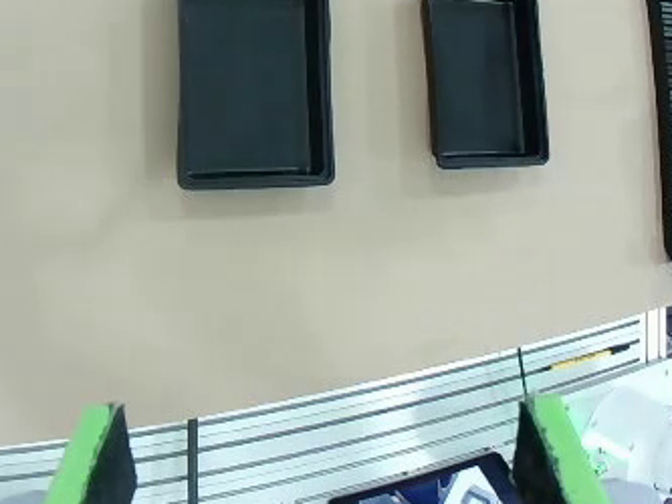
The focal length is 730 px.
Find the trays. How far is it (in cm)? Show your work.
Position in the image: (257, 75)
Edges: (178, 77), (329, 74)
Apparent size = √((329 - 178)² + (77 - 74)²) = 151 px
Real size ≈ 13.2 cm
Depth = focal length · real size / apparent size = 730 · 13.2 / 151 = 63.8 cm
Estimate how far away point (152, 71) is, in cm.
60.1
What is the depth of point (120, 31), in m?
0.590
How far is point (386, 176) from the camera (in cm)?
68.7
